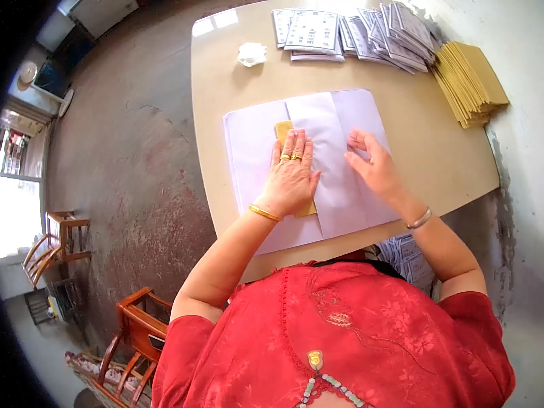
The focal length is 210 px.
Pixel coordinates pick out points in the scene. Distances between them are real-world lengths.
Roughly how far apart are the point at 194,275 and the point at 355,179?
0.344 metres

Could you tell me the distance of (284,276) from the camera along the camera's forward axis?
0.926 feet

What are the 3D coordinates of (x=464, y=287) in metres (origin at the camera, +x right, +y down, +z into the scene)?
(0.317, 0.146, 0.219)

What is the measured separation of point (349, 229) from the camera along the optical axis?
38.3cm

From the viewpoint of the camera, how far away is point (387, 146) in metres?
0.371

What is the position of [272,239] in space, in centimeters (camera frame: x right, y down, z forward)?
(0.0, 6.6, 39.5)

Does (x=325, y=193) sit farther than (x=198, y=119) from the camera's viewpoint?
No

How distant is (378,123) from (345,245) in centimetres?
26.5

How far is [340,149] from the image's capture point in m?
0.384

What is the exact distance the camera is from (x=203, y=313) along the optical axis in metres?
0.284

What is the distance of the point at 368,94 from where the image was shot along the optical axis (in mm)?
384

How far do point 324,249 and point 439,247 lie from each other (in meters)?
0.219

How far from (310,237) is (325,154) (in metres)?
0.163

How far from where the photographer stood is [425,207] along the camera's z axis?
0.276 metres

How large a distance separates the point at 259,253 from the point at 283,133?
0.788 feet

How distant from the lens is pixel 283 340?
18.7 centimetres

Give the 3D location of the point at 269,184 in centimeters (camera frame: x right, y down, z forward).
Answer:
(-0.4, -3.4, 36.5)

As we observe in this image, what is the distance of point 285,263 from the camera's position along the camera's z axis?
0.397 m

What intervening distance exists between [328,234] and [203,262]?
0.234 meters
